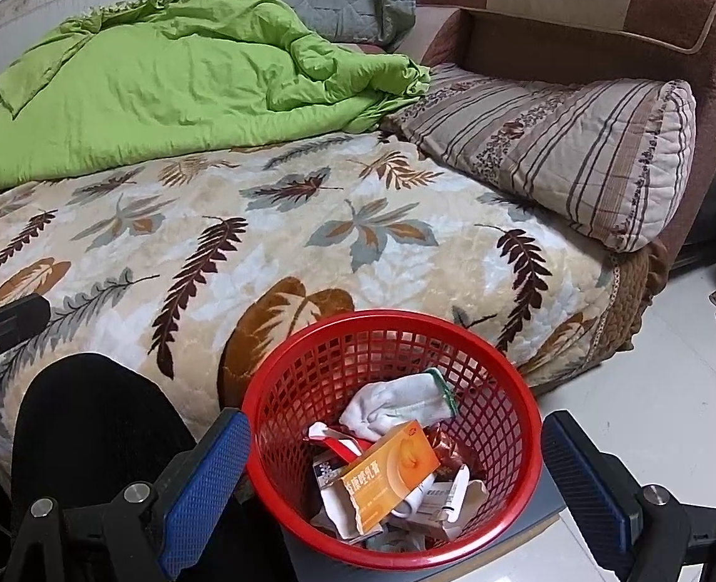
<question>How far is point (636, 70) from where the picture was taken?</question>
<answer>45.2 centimeters.</answer>
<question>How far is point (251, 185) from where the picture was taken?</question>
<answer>56.2 centimeters.</answer>
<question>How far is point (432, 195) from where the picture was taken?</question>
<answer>53.5 centimeters.</answer>
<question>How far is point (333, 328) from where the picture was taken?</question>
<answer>31.2 centimeters.</answer>
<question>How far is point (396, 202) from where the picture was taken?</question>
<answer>51.7 centimeters.</answer>
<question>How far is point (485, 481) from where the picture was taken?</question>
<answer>28.1 centimeters.</answer>
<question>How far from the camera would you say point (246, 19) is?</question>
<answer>74.6 centimeters.</answer>
